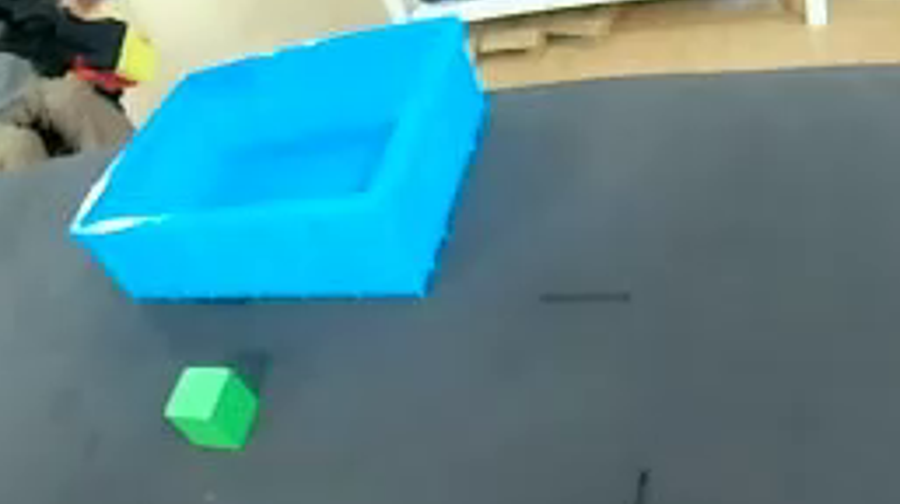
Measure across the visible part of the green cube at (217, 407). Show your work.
True span: about 4.5 cm
Edge pixels: (168, 398), (254, 415)
Span in the image = sqrt((254 - 168)^2 + (415 - 398)^2) = 88 px
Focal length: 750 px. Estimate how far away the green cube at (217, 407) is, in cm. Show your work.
Depth = focal length * true span / span in the image = 750 * 4.5 / 88 = 38.4 cm
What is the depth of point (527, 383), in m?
0.328
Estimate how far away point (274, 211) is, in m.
0.360
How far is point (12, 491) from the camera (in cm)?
41.0
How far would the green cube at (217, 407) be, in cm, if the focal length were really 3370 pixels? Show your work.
Depth = focal length * true span / span in the image = 3370 * 4.5 / 88 = 172.3 cm
